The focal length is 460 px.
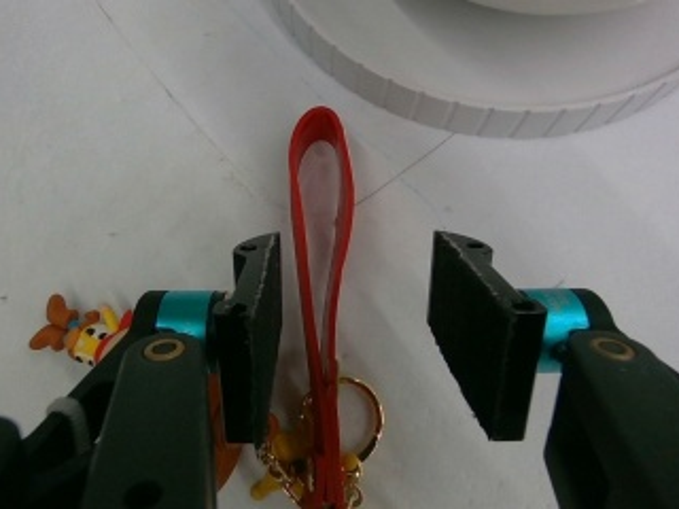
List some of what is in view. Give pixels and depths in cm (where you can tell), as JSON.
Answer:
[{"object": "strap", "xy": [321, 255], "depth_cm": 13.6}, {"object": "metal ring", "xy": [349, 404]}]

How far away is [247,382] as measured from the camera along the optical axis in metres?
0.07

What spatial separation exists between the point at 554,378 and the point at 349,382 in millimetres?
51

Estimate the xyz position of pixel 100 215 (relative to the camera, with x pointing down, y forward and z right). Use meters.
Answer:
(-0.012, 0.139, -0.075)

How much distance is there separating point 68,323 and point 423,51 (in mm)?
129

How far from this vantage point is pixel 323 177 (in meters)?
0.14

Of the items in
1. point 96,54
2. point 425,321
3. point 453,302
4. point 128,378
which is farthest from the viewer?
point 96,54

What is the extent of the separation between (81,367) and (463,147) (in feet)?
0.43

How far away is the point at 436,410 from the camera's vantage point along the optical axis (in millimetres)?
126

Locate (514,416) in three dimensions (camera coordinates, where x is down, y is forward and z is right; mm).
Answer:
(26, 76, 28)

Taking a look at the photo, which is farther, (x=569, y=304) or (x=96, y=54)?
(x=96, y=54)

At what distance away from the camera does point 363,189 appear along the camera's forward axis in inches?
5.55

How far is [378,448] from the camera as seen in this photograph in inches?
4.88

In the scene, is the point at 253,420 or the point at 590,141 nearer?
the point at 253,420

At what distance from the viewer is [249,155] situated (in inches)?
5.66

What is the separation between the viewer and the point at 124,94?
0.15m

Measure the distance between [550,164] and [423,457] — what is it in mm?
93

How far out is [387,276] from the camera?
135mm
